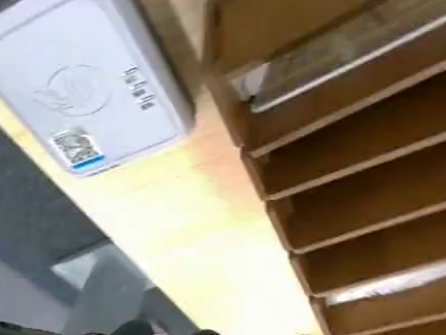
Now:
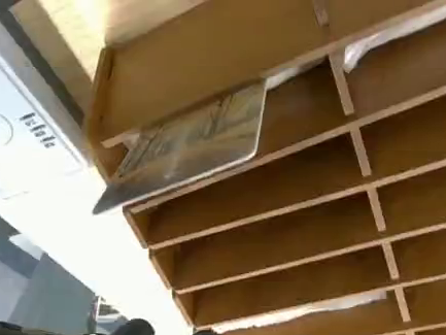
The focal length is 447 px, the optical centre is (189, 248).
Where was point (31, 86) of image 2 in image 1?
[137, 37]
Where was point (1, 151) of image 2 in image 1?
[97, 115]
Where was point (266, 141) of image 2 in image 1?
[412, 59]
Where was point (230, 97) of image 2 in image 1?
[381, 5]
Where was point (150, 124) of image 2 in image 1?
[282, 48]
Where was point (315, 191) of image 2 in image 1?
out of view
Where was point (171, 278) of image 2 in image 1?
[289, 236]
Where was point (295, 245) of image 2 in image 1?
[438, 187]
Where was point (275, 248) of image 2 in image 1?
[413, 194]
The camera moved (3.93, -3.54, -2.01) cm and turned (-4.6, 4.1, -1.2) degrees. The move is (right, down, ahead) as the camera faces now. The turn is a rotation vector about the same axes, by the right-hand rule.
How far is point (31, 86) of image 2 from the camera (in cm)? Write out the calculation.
Same point in image 1: (137, 37)
Lens distortion: small
With the camera's turn undone = (137, 37) rotated by (4.6, -4.1, 1.2) degrees = (106, -13)
Disparity in y = -13 - 86 = -99 px
Pixels from centre = -13 - 248 = -261 px
Depth = (focal length * move down - pixels from centre * move ahead) / disparity = (447 * (-3.54) - (-261) * (-2.01)) / (-99) = (-1582.38 - 524.61) / (-99) = -2106.99 / (-99) = 21.3 cm
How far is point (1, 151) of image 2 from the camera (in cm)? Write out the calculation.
Same point in image 1: (97, 115)
Lens distortion: small
With the camera's turn undone = (97, 115) rotated by (4.6, -4.1, 1.2) degrees = (63, 70)
Disparity in y = 70 - 151 = -81 px
Pixels from centre = 70 - 248 = -178 px
Depth = (focal length * move down - pixels from centre * move ahead) / disparity = (447 * (-3.54) - (-178) * (-2.01)) / (-81) = (-1582.38 - 357.78) / (-81) = -1940.16 / (-81) = 24.0 cm
